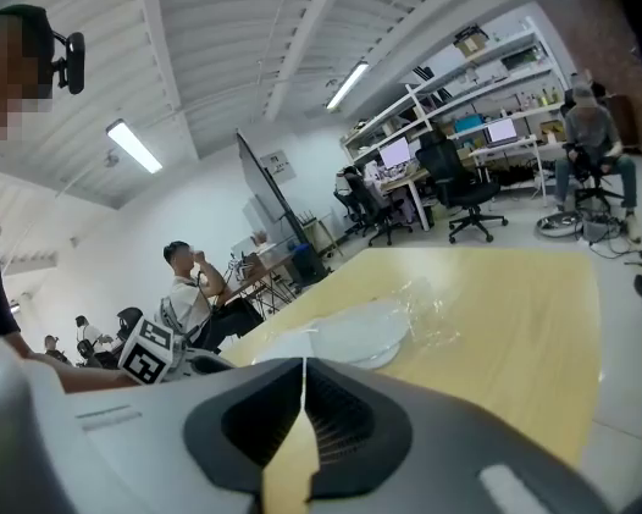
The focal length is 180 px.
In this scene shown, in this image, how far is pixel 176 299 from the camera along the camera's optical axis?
3.743ft

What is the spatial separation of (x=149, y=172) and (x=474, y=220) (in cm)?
450.0

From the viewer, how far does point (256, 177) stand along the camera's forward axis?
1.482 meters

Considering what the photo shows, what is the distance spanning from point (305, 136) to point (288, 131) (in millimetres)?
357

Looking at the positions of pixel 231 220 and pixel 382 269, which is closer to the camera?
pixel 382 269

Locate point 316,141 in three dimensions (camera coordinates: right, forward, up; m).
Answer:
(-0.062, 3.454, 2.375)

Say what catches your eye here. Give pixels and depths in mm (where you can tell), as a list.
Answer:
- slipper (346,330): 332 mm
- plastic bag (431,305): 280 mm
- tabletop (529,313)

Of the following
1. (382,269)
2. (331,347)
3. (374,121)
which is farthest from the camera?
(374,121)

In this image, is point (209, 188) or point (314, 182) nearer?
point (209, 188)

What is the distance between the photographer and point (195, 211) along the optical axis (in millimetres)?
2656

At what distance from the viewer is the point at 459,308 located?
242mm

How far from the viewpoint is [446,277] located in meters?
0.318

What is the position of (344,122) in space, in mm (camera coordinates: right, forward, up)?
(585, 3779, 3112)

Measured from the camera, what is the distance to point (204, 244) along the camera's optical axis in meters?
2.723

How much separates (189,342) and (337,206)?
329.4 centimetres

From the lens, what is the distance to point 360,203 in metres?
2.523

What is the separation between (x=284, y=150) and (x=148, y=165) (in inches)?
89.53

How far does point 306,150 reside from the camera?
335.4 cm
